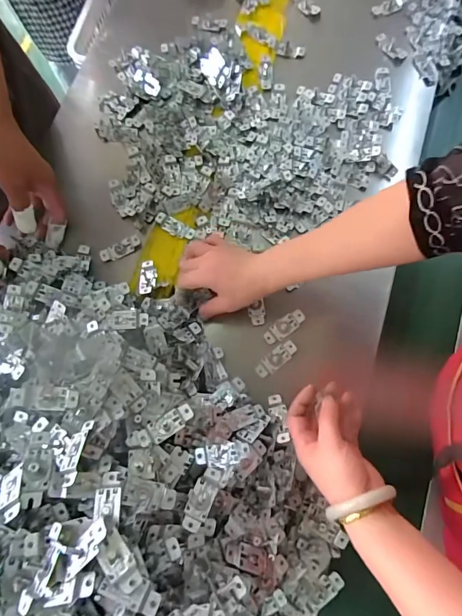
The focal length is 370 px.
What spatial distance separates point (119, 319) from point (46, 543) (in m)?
0.24

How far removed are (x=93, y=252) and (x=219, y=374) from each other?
275mm

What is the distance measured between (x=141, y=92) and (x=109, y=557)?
0.67m

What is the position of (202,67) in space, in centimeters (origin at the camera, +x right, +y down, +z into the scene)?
(-4.9, -41.6, 64.9)

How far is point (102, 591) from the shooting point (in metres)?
0.32

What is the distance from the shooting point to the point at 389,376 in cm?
55.6

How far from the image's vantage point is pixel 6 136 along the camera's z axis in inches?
19.32

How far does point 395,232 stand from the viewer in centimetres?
40.0

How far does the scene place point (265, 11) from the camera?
692mm

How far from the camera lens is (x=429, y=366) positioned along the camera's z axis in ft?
1.78

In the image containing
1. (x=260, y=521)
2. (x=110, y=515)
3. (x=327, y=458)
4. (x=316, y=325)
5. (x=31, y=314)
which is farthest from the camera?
(x=316, y=325)

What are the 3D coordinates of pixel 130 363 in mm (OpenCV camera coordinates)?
(-123, 67, 457)

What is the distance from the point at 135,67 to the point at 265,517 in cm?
73.6

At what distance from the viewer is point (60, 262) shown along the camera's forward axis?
0.55 meters

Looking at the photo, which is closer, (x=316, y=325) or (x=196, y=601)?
(x=196, y=601)

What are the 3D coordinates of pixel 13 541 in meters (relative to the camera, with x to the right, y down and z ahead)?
(-0.196, 0.211, 0.338)

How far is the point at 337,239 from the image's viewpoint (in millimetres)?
429

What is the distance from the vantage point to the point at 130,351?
459mm

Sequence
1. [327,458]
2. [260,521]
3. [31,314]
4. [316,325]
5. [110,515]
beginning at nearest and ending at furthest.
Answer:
[110,515], [327,458], [260,521], [31,314], [316,325]

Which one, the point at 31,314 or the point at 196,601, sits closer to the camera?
the point at 196,601

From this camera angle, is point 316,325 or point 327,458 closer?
point 327,458

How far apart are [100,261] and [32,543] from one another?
37.7 cm

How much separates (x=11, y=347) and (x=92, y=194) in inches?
10.90
